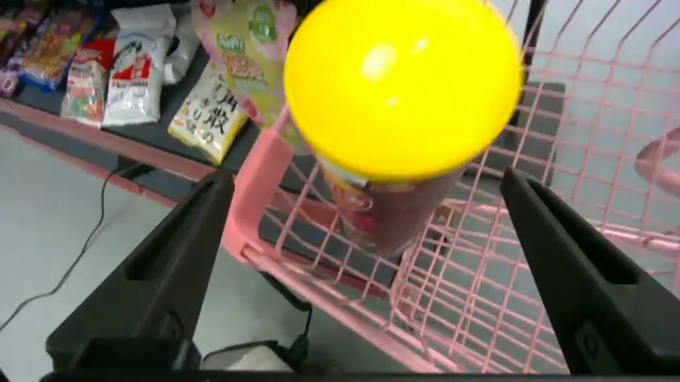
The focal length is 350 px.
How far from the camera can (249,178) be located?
0.209 metres

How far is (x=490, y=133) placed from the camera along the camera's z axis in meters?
0.092

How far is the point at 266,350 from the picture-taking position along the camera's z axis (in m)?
0.663

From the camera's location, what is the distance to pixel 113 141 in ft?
2.102

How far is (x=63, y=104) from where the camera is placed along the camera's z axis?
69.0 cm

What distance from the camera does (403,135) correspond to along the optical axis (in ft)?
0.298

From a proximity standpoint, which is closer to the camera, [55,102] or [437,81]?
[437,81]

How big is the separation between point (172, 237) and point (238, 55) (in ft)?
1.059

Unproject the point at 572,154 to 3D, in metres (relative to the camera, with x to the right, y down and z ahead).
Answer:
(0.606, -0.100, 0.900)

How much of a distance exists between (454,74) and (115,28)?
0.880 metres

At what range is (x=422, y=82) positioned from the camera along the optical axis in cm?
9.1

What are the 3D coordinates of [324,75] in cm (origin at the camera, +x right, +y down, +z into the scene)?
(-0.4, -3.3, 9.7)

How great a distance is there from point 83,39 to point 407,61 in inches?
34.42

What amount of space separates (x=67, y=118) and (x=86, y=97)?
0.074 m

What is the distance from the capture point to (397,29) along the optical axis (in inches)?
3.73

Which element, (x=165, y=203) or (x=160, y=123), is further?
(x=165, y=203)

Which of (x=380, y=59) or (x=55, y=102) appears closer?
(x=380, y=59)

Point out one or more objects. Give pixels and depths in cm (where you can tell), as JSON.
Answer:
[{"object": "yellow lid", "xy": [398, 117], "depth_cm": 9.1}, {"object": "pink cart", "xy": [318, 264]}]
